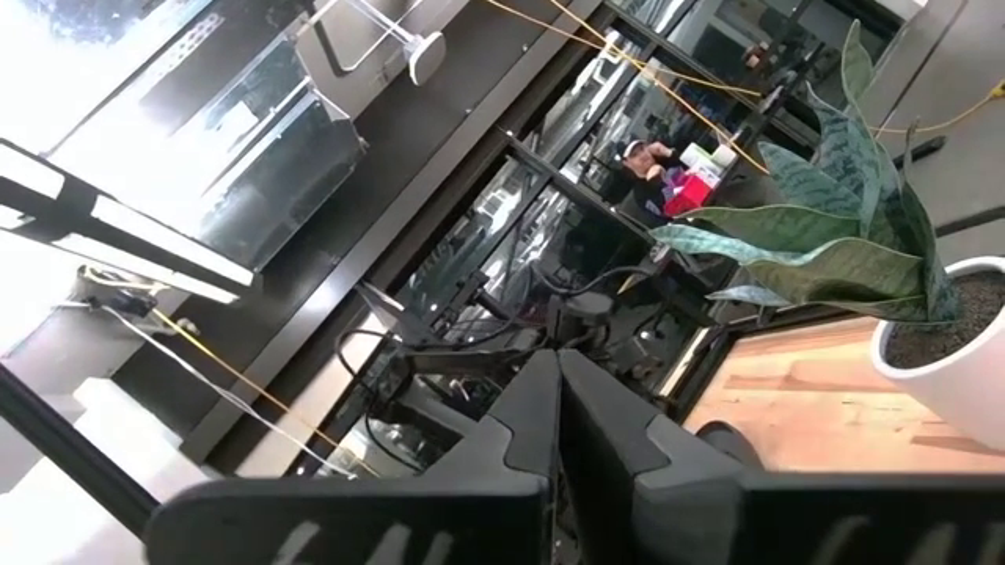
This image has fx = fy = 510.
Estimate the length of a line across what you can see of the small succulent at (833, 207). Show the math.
Physical span ~ 15.8 cm
Opposite edges: (766, 143), (951, 321)
Span in pixels = sqrt((951 - 766)**2 + (321 - 143)**2) = 257 px
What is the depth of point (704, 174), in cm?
279.6
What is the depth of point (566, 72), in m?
4.59
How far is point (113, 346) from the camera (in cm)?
356.2
